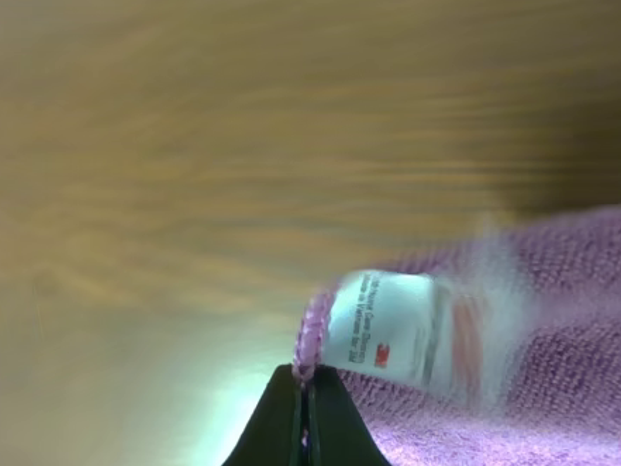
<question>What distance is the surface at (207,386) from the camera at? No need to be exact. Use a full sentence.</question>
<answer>The distance from the camera to the surface at (207,386) comes out to 255 millimeters.</answer>
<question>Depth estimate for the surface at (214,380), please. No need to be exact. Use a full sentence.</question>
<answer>From where the picture was taken, the surface at (214,380) is about 253 millimeters away.</answer>
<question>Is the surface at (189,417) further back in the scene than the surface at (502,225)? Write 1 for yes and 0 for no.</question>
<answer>1</answer>
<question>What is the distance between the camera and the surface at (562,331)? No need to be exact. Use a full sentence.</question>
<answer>The z-distance from the camera to the surface at (562,331) is 192 millimeters.</answer>
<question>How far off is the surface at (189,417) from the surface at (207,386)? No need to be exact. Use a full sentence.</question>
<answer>The actual distance between the surface at (207,386) and the surface at (189,417) is close to 22 millimeters.</answer>
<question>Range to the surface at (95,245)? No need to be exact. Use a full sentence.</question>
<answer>From the look of it, the surface at (95,245) is 283 millimeters from the camera.</answer>
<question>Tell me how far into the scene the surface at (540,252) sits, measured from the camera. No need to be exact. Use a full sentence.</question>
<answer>The surface at (540,252) appears at a camera distance of 198 millimeters.</answer>
